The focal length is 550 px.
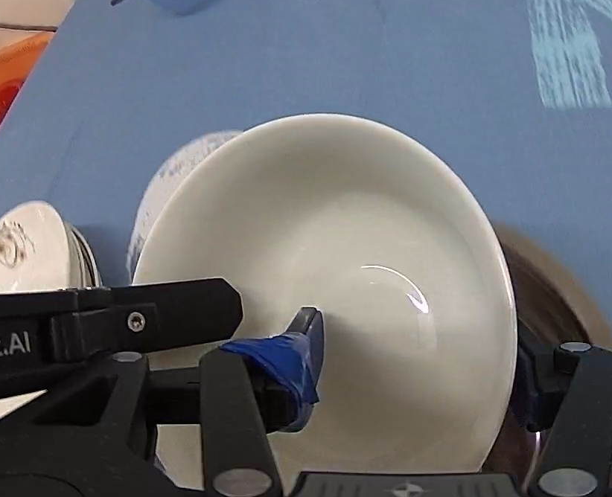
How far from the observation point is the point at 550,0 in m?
0.261

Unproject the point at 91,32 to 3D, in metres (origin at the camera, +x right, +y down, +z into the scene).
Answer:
(-0.228, -0.210, 0.509)

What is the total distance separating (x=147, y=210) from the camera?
0.330 m

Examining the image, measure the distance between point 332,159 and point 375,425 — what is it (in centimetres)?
6.7

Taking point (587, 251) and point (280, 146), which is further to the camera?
point (587, 251)

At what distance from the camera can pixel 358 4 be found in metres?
0.330

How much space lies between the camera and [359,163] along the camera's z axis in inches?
4.95

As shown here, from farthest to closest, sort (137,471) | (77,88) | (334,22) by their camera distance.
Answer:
1. (77,88)
2. (334,22)
3. (137,471)

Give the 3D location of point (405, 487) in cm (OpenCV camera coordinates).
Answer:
(1.0, 2.8, 5.9)

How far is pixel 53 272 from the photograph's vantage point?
1.039 ft

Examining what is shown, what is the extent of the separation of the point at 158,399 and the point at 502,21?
266 mm

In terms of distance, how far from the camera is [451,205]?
0.110m

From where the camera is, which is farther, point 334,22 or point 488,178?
point 334,22

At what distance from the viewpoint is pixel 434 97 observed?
26.6cm

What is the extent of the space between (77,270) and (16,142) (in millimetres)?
284

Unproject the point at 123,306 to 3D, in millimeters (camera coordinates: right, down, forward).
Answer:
(-43, 14, 125)

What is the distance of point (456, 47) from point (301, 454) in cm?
22.3

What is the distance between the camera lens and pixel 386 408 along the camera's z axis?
136 mm

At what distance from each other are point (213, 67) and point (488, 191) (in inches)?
8.80

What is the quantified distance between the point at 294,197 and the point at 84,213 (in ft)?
0.866

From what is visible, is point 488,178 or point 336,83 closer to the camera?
point 488,178

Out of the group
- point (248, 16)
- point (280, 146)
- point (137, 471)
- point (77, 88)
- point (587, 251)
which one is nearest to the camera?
point (137, 471)

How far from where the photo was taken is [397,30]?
0.301m
